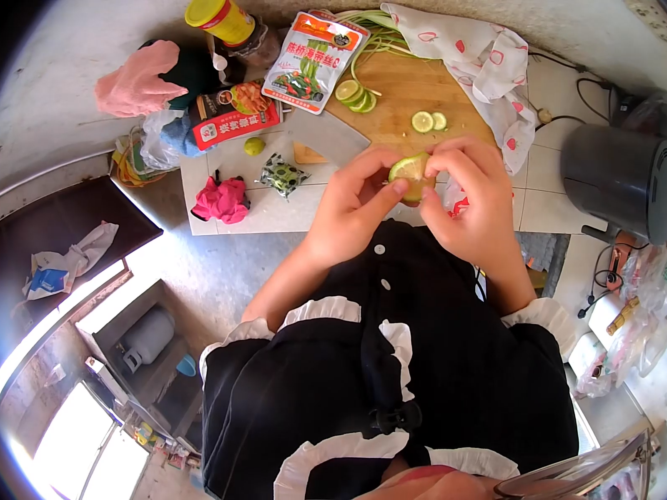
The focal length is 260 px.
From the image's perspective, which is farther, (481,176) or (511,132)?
(511,132)

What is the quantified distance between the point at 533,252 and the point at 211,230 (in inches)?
42.84

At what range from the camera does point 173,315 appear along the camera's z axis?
205.1cm

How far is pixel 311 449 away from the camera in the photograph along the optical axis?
5.28 inches

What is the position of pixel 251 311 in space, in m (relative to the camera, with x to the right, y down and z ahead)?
(-0.111, 0.081, 0.324)

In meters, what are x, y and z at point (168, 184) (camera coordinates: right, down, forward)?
(-1.230, -0.475, 1.556)

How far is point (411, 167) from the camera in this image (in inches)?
7.93

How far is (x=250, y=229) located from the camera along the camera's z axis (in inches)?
25.12

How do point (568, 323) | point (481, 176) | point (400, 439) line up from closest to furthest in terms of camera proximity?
point (400, 439), point (481, 176), point (568, 323)

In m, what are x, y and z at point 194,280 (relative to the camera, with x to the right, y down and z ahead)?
(-1.143, 0.242, 1.863)

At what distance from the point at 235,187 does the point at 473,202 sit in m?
0.529

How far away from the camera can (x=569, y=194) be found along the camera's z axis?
0.446 m

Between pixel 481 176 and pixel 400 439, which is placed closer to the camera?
pixel 400 439

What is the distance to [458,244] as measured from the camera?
0.191 m

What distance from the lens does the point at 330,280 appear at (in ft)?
1.041

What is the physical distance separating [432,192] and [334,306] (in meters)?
0.142

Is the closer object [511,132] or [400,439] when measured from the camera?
[400,439]

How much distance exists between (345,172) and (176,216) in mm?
1922

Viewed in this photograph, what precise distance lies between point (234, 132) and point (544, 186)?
0.756 metres

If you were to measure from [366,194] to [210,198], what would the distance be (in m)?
0.458

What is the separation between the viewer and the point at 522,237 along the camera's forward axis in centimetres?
80.7

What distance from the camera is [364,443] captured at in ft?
0.447

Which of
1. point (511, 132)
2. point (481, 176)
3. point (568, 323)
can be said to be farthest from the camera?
point (511, 132)
